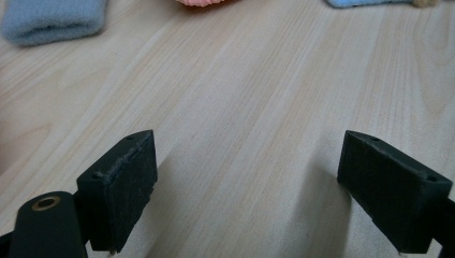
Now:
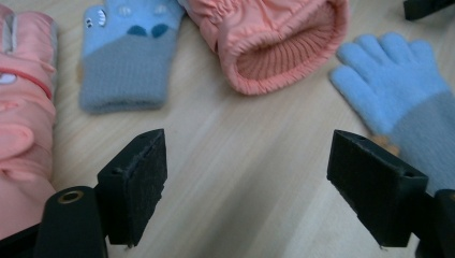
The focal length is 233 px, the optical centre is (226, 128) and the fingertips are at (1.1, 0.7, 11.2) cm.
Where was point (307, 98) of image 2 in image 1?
[261, 8]
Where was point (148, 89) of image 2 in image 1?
[77, 6]
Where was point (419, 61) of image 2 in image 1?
out of view
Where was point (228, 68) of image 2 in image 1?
out of view
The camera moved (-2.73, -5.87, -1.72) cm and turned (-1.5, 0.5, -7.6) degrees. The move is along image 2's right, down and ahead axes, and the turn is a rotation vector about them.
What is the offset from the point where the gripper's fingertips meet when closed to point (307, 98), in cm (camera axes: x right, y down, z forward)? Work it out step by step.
In image 1: (261, 8)
Lens distortion: small
With the camera's turn undone = (261, 8) rotated by (1.5, -0.5, 7.6) degrees = (276, 6)
Disparity in y = 6 - 98 = -92 px
Pixels from centre = 6 - 128 = -122 px
Depth = (focal length · move down - pixels from centre · move ahead) / disparity = (233 · (-5.87) - (-122) · (-1.72)) / (-92) = (-1367.71 - 209.84) / (-92) = -1577.55 / (-92) = 17.1 cm
Right of the camera = (x - centre x) · depth / focal length = (307 - 226) · 17.1 / 233 = 5.9 cm
Down from the camera = (y - centre y) · depth / focal length = (98 - 128) · 17.1 / 233 = -2.2 cm
From the fingertips = (right, down, depth) - fingertips = (5.9, -2.2, 17.1) - (1.1, 0.7, 11.2) = (4.8, -2.9, 5.9) cm
Would closing now pinch that exact spot? no
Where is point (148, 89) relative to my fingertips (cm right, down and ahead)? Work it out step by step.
In image 1: (77, 6)
Lens distortion: small
With the camera's turn undone = (77, 6) rotated by (1.5, -0.5, 7.6) degrees = (90, -22)
Disparity in y = -22 - 89 = -111 px
Pixels from centre = -22 - 128 = -150 px
Depth = (focal length · move down - pixels from centre · move ahead) / disparity = (233 · (-5.87) - (-150) · (-1.72)) / (-111) = (-1367.71 - 258) / (-111) = -1625.71 / (-111) = 14.6 cm
Right of the camera = (x - centre x) · depth / focal length = (148 - 226) · 14.6 / 233 = -4.9 cm
Down from the camera = (y - centre y) · depth / focal length = (89 - 128) · 14.6 / 233 = -2.4 cm
From the fingertips = (right, down, depth) - fingertips = (-4.9, -2.4, 14.6) - (1.1, 0.7, 11.2) = (-6.0, -3.1, 3.4) cm
Would closing now pinch that exact spot? no
